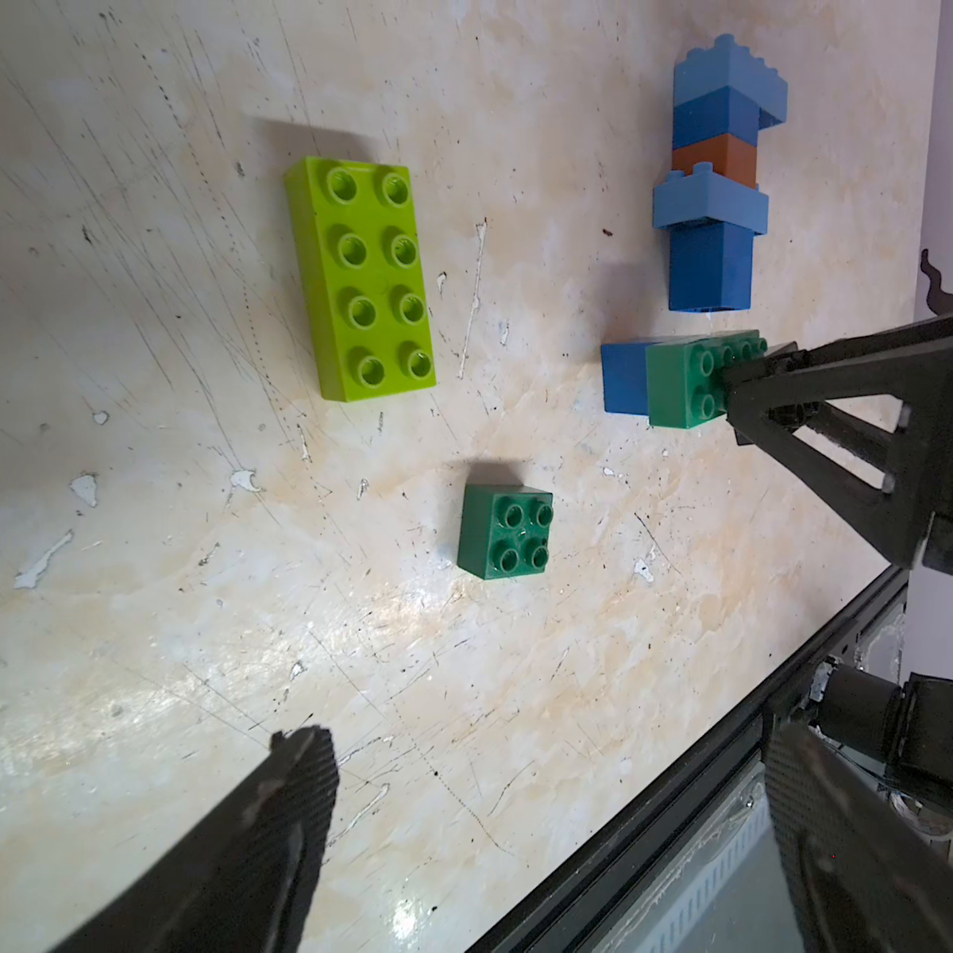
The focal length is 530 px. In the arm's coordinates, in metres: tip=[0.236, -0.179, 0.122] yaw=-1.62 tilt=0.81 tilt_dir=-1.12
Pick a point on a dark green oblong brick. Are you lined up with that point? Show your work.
Dark green oblong brick: pixel (693, 379)
Going straight down, the gripper lands at: (318, 592)
Error right in the image ≈ 0.128 m
Error up in the image ≈ 0.065 m
Image right, in the arm's axes = (cos(yaw), sin(yaw)) = (cos(-1.62), sin(-1.62)) = (-0.049, -0.999)
Image up, in the arm's axes = (-sin(yaw), cos(yaw)) = (0.999, -0.049)
Move = error right × image right + error up × image up = 0.128 × (-0.049, -0.999) + 0.065 × (0.999, -0.049) = (0.059, -0.131) m
Target = tip + move = (0.236, -0.179) + (0.059, -0.131) = (0.295, -0.310) m
Length of the move = √(0.059² + (-0.131)²) = 0.144 m
Lined up (within 0.02 m)? 0.144 ≥ 0.02, so no
